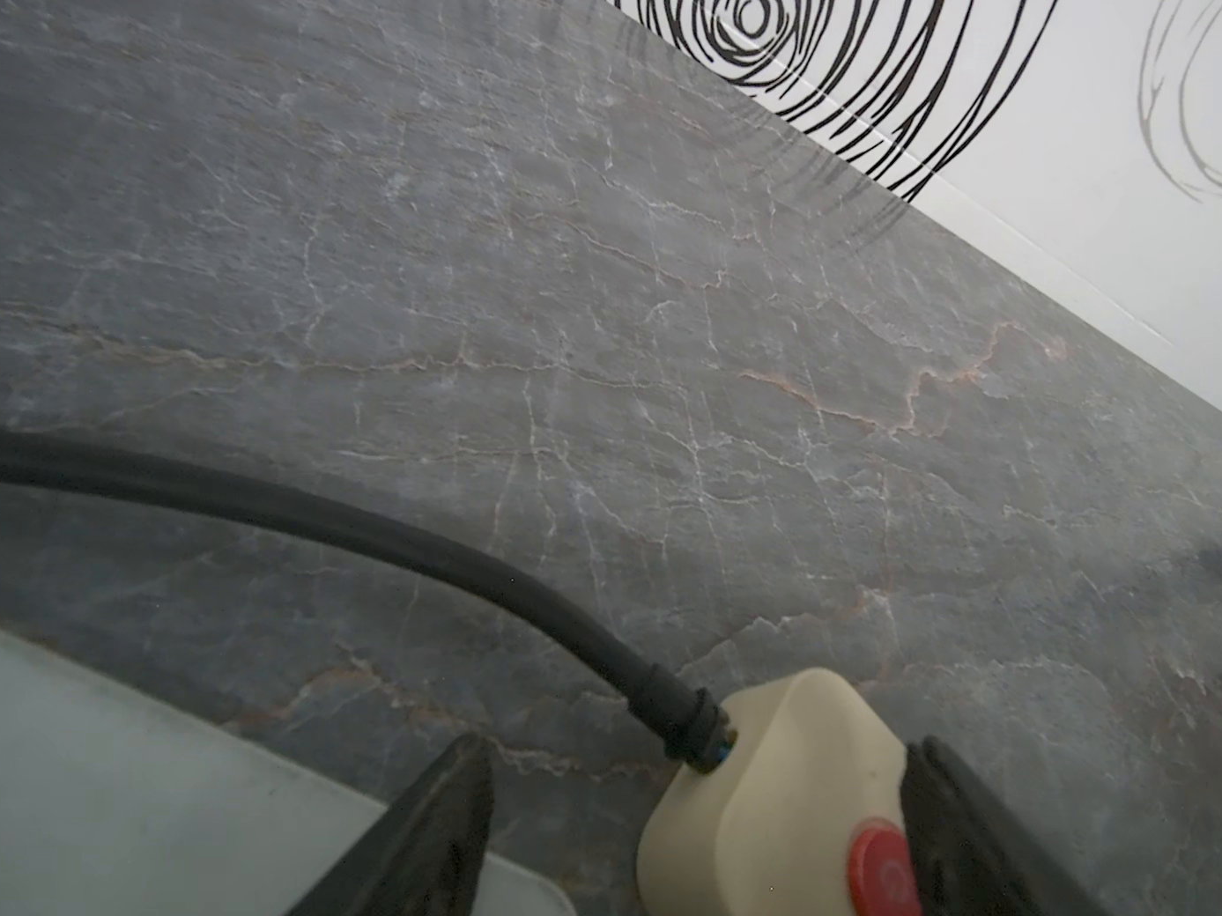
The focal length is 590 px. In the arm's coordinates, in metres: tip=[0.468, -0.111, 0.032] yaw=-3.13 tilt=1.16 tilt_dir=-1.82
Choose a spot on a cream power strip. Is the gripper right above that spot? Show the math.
Cream power strip: pixel (766, 810)
Where the gripper would land: (623, 777)
Gap right in the image ≈ 0.013 m
Gap up in the image ≈ -0.006 m
Image right, in the arm's axes = (cos(yaw), sin(yaw)) = (cos(-3.13), sin(-3.13)) = (-1.000, -0.012)
Image up, in the arm's axes = (-sin(yaw), cos(yaw)) = (0.012, -1.000)
Move = gap right * image right + gap up * image up = 0.013 * (-1.000, -0.012) + (-0.006) * (0.012, -1.000) = (-0.013, 0.006) m
Target = tip + move = (0.468, -0.111) + (-0.013, 0.006) = (0.455, -0.105) m
Length of the move = sqrt((-0.013)^2 + 0.006^2) = 0.014 m
Lined up (within 0.02 m)? 0.014 < 0.02, so yes
